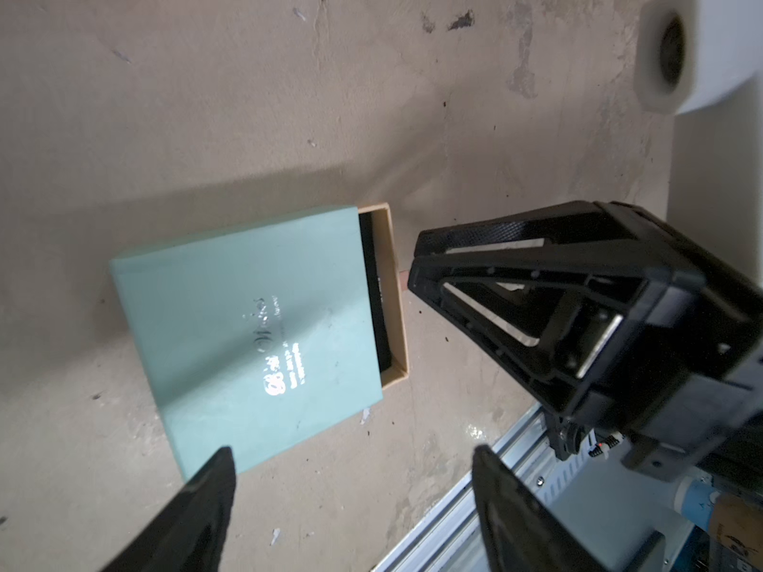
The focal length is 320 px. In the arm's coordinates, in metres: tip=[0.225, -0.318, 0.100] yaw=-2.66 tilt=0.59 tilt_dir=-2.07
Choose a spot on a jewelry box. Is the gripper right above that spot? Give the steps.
Jewelry box: at (249, 336)
Going straight down, the gripper lands at: (302, 390)
Offset right in the image ≈ -0.020 m
Offset up in the image ≈ 0.024 m
Image right, in the arm's axes = (cos(yaw), sin(yaw)) = (cos(-2.66), sin(-2.66)) = (-0.886, -0.463)
Image up, in the arm's axes = (-sin(yaw), cos(yaw)) = (0.463, -0.886)
Move = offset right × image right + offset up × image up = -0.020 × (-0.886, -0.463) + 0.024 × (0.463, -0.886) = (0.029, -0.012) m
Target = tip + move = (0.225, -0.318) + (0.029, -0.012) = (0.254, -0.330) m
Distance to move = √(0.029² + (-0.012)²) = 0.031 m
Lined up (within 0.02 m)? 0.031 ≥ 0.02, so no
